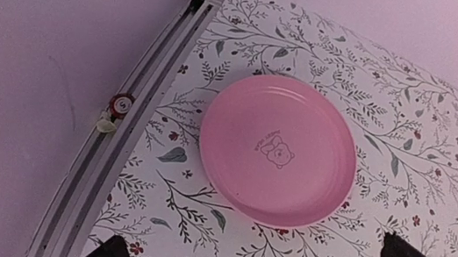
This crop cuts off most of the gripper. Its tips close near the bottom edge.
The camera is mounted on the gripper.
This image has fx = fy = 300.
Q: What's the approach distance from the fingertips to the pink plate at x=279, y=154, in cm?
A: ~24 centimeters
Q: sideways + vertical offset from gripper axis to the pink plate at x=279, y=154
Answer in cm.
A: right by 3 centimeters; down by 13 centimeters
